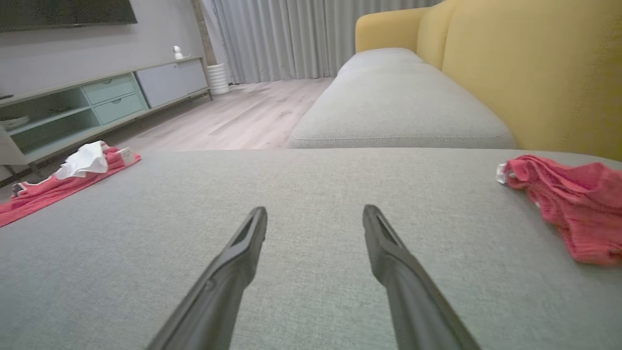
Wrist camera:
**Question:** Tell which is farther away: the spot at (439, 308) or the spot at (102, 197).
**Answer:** The spot at (102, 197).

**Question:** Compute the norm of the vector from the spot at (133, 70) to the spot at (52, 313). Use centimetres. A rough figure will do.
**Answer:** 243cm.

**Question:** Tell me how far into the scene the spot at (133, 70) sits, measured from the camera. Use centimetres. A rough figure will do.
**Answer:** 195cm.

